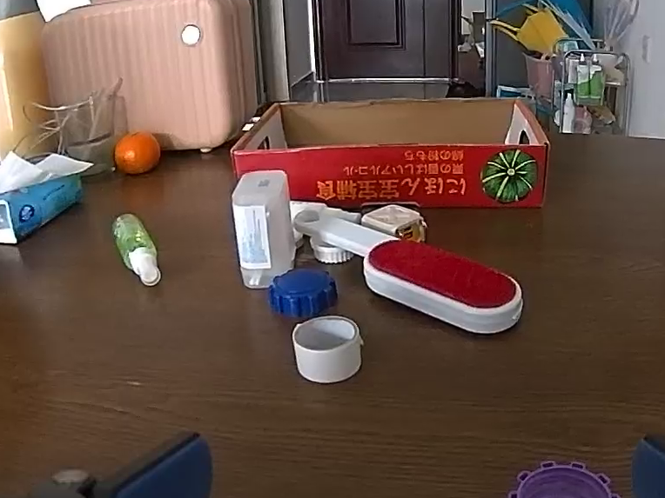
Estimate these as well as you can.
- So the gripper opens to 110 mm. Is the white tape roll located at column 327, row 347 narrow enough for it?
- Yes
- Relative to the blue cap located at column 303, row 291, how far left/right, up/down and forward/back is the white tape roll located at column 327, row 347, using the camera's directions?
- Right by 27 mm; down by 38 mm; back by 52 mm
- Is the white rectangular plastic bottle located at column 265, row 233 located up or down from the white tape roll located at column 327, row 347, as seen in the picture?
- Up
